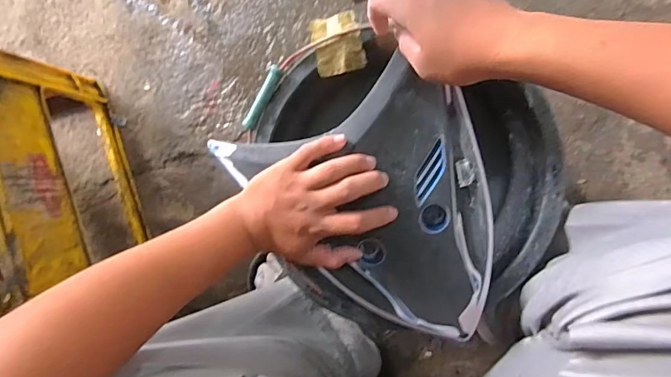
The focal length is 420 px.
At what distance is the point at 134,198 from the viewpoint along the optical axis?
2.543 ft

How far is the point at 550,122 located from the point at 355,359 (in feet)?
1.336

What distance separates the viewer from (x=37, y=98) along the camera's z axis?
2.057 ft

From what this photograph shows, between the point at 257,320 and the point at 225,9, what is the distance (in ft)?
1.749

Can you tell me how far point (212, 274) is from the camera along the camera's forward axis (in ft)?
1.288

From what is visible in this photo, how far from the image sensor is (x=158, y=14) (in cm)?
76.5

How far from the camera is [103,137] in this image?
2.453 feet

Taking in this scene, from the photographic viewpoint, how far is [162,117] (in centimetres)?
77.1

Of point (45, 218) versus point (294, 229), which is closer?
point (294, 229)

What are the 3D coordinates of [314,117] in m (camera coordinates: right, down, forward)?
(-0.027, -0.092, 0.549)

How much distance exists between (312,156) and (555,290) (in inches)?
9.74

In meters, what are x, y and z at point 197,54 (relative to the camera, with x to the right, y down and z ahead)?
(-0.247, -0.239, 0.755)

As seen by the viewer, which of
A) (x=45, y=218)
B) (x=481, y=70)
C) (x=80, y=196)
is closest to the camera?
(x=481, y=70)

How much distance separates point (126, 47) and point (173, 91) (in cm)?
12.5

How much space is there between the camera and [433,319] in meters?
0.442

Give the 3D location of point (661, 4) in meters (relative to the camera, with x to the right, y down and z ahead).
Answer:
(0.484, -0.273, 0.628)

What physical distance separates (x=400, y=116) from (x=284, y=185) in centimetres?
13.0

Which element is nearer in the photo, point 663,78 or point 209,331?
point 663,78

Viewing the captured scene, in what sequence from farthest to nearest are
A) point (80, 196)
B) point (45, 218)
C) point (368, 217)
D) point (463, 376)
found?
point (80, 196)
point (463, 376)
point (45, 218)
point (368, 217)

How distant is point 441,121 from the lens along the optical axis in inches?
16.32

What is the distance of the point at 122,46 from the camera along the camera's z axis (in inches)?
30.73

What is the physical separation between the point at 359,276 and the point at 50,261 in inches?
16.82

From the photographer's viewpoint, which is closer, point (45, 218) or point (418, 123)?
point (418, 123)
